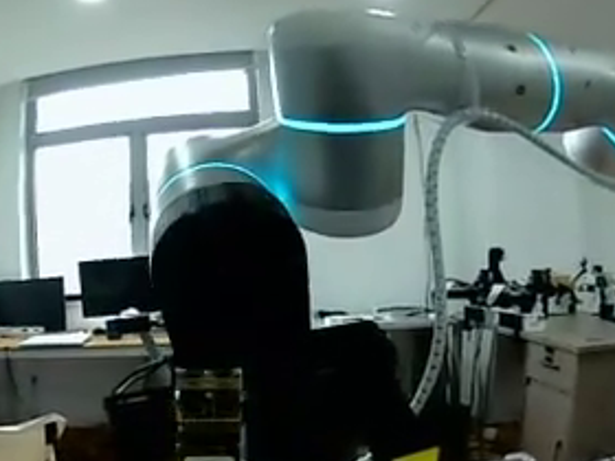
The distance between the lens and the spot at [77, 325] is 2.74 meters.
The spot at [152, 104] has a depth from the camera of 3.03 meters.
In this image, the depth of the spot at [323, 27] is roughly 0.30 meters.
As for the spot at [392, 299] and the spot at [471, 396], the farther away is the spot at [392, 299].
Relative to the camera, the spot at [58, 284] sits at a depth of 2.64 meters.
In the real scene, the spot at [16, 121] and the spot at [323, 27] are separated by 3.38 meters, point to point.
The spot at [16, 121] lies at roughly 2.86 meters from the camera.
